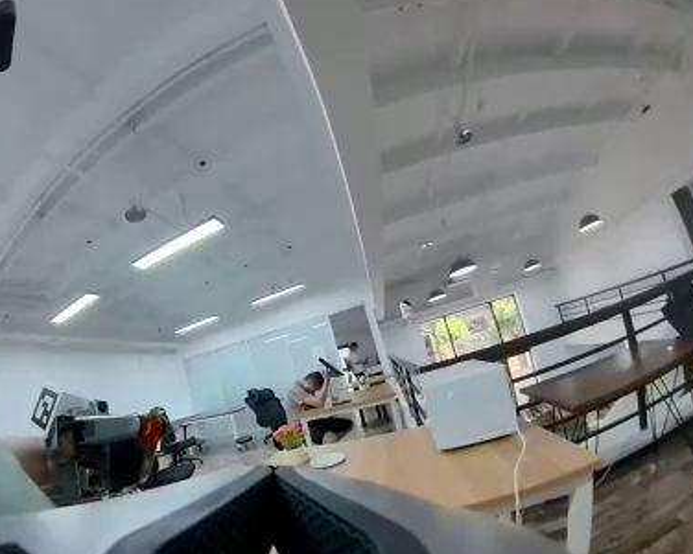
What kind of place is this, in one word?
Office
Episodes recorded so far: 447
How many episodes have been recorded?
447 episodes
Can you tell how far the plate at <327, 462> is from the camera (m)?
1.01 meters
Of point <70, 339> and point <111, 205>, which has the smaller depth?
point <111, 205>
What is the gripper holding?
The gripper doesn't appear to be holding anything.
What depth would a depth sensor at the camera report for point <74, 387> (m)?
3.20 meters
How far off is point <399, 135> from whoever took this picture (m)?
3.65 meters
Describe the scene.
This is a bright indoor space with white walls, a high ceiling and several lights. A wooden table holds a white box-shaped appliance, a white plate and some colorful flowers. Behind it, a person sits leaning over another table, and there is a dark railing on the right.
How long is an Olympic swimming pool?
An Olympic swimming pool is 50 meters long.
